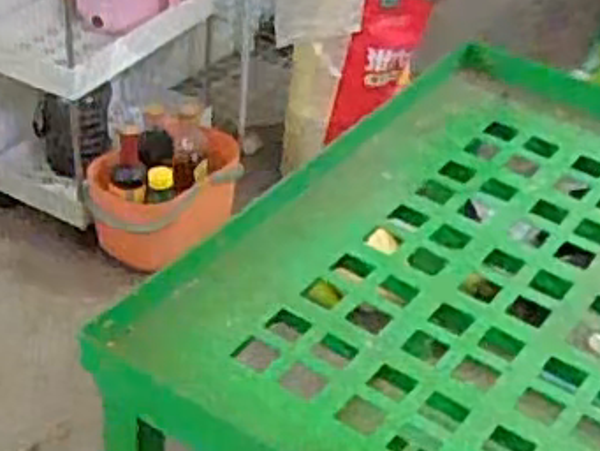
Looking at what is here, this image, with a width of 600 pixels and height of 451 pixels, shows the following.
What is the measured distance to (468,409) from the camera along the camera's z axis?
0.598 meters

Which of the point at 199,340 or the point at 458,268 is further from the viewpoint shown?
the point at 458,268

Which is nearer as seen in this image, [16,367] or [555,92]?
[555,92]

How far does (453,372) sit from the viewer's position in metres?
0.622

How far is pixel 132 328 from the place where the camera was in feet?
1.985

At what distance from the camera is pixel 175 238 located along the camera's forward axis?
1632mm

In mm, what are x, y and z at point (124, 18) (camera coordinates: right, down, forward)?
(-298, -349, 1701)

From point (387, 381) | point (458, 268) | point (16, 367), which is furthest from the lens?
point (16, 367)

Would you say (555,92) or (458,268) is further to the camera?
(555,92)

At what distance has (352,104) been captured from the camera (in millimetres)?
1851

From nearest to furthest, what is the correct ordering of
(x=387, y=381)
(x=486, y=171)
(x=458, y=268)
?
(x=387, y=381), (x=458, y=268), (x=486, y=171)

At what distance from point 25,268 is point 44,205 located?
0.127 metres

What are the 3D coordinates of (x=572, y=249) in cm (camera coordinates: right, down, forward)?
(19.1, 1.8, 73.0)

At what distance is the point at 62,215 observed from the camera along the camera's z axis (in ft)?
5.874

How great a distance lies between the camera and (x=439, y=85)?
2.858 ft

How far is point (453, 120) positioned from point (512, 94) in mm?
66

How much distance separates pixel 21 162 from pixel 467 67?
1067 mm

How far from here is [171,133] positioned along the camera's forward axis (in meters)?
1.660

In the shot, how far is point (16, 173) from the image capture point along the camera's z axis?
1752 mm

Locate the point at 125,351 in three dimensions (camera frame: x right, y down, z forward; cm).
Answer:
(-10.3, 7.4, 58.6)

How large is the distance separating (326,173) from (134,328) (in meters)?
0.231

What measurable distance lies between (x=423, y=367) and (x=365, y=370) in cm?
3.6

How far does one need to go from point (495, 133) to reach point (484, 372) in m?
0.270
